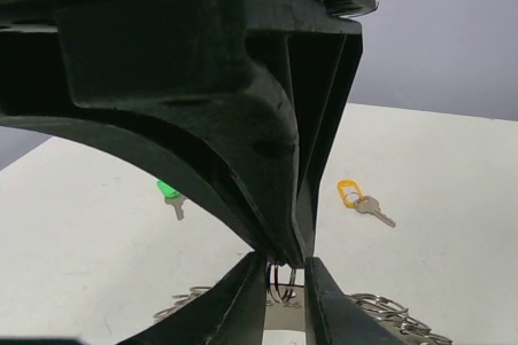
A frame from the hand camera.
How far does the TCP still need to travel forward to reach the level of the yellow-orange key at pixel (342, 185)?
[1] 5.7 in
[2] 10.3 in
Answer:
2
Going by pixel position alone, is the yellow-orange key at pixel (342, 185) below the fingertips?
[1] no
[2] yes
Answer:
1
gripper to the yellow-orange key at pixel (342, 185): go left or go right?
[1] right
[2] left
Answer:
1
